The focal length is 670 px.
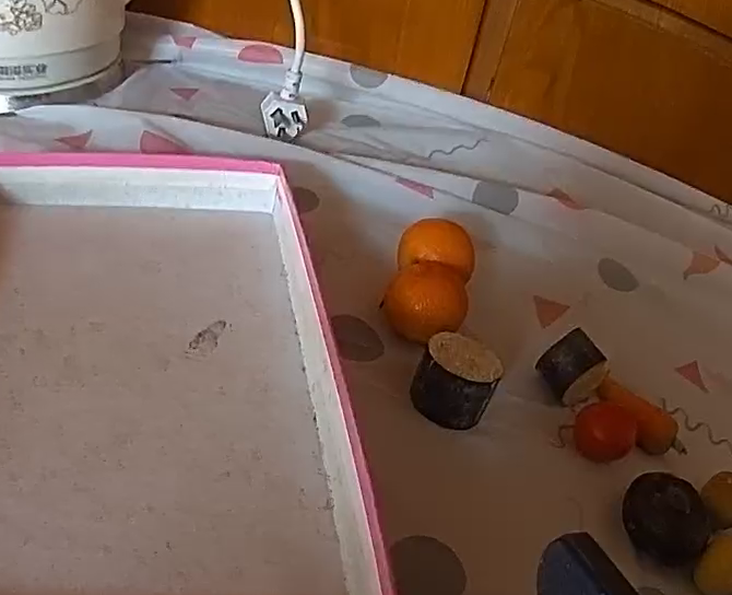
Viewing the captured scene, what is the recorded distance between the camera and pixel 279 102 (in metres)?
0.443

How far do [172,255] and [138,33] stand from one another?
301mm

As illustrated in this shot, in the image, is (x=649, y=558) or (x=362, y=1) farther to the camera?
(x=362, y=1)

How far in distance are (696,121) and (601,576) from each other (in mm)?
534

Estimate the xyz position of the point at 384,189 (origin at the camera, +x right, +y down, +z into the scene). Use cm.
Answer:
(1.2, -6.6, 41.2)

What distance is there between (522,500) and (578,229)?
231mm

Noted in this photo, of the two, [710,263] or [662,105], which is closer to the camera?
[710,263]

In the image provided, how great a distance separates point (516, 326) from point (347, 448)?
164 millimetres

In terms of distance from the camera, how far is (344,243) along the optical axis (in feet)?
1.206

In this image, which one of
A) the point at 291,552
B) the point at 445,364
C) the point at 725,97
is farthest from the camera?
the point at 725,97

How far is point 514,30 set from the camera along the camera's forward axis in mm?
509

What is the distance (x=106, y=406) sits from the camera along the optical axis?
0.777 feet

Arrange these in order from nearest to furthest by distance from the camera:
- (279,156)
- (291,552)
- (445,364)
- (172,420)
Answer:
(291,552)
(172,420)
(445,364)
(279,156)

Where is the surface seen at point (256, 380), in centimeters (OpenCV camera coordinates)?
(-4.4, 3.3, 26.8)

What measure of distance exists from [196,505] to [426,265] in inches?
6.25

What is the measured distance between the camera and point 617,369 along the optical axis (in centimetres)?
35.5

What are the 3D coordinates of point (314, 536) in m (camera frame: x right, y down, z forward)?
(-0.016, 0.081, 0.217)

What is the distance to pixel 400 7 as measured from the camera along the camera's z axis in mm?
512

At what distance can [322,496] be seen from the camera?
231 millimetres

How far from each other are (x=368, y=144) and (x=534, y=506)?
300 millimetres

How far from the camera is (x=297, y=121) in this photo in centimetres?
45.7

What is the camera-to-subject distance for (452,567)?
0.741ft

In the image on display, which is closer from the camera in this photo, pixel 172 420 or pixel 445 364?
pixel 172 420
